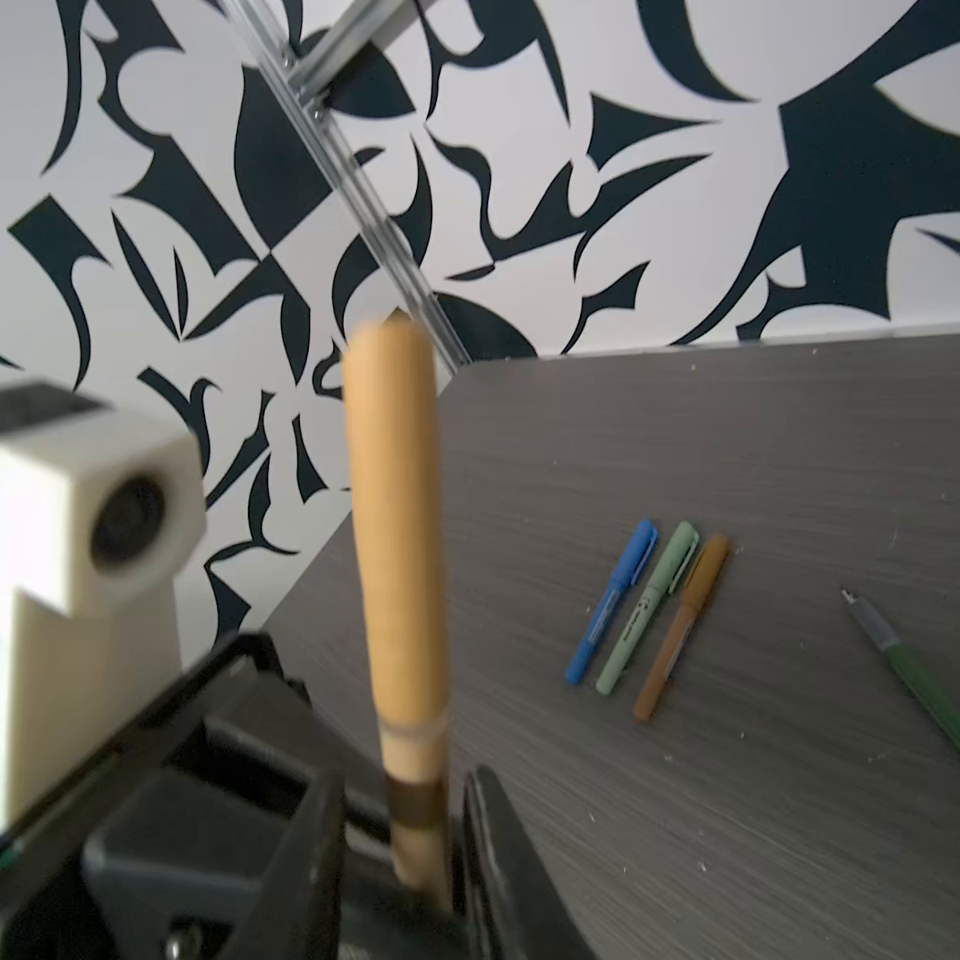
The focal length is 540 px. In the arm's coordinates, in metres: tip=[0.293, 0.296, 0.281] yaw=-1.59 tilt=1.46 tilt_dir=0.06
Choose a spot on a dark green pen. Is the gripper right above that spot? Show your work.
Dark green pen: at (944, 714)
Where the gripper would land: (405, 795)
Gap right in the picture ≈ 0.144 m
Gap up in the picture ≈ 0.104 m
Picture right, in the arm's axes = (cos(yaw), sin(yaw)) = (cos(-1.59), sin(-1.59)) = (-0.019, -1.000)
Picture up, in the arm's axes = (-sin(yaw), cos(yaw)) = (1.000, -0.019)
Move = gap right × picture right + gap up × picture up = 0.144 × (-0.019, -1.000) + 0.104 × (1.000, -0.019) = (0.101, -0.146) m
New position = tip + move = (0.293, 0.296) + (0.101, -0.146) = (0.394, 0.150) m
Distance to move = √(0.101² + (-0.146)²) = 0.178 m
Lined up (within 0.02 m)? 0.178 ≥ 0.02, so no
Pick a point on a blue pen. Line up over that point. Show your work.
Blue pen: at (613, 598)
Where the gripper would land: (405, 795)
Gap right in the picture ≈ 0.022 m
Gap up in the picture ≈ 0.236 m
Picture right, in the arm's axes = (cos(yaw), sin(yaw)) = (cos(-1.59), sin(-1.59)) = (-0.019, -1.000)
Picture up, in the arm's axes = (-sin(yaw), cos(yaw)) = (1.000, -0.019)
Move = gap right × picture right + gap up × picture up = 0.022 × (-0.019, -1.000) + 0.236 × (1.000, -0.019) = (0.236, -0.026) m
New position = tip + move = (0.293, 0.296) + (0.236, -0.026) = (0.529, 0.270) m
Distance to move = √(0.236² + (-0.026)²) = 0.237 m
Lined up already (within 0.02 m)? 0.237 ≥ 0.02, so no
